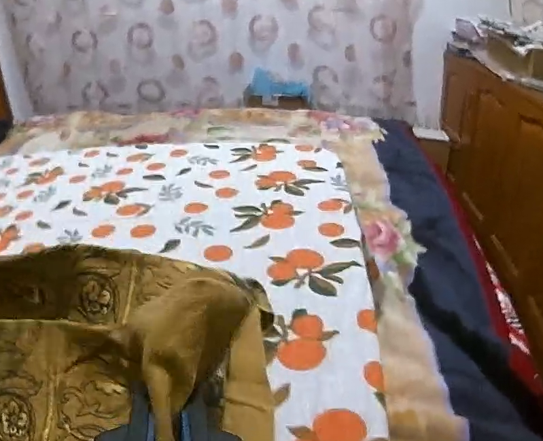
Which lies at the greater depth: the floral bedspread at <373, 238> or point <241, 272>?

floral bedspread at <373, 238>

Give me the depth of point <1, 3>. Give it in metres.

1.81

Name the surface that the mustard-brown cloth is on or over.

A white sheet with an orange fruit print

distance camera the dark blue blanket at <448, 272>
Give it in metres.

0.73

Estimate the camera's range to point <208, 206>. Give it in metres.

0.37

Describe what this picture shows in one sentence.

A gripper holds a mustard-brown patterned cloth over a white sheet printed with orange fruit and leaves, with a patterned curtain behind and wooden furniture to the right.

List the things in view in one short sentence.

There is a mustard-brown cloth, a fruit-print sheet, a floral cloth, a dark blue cloth, a patterned curtain, a small box with something blue on it, and a wooden cabinet with a pile of things on top.

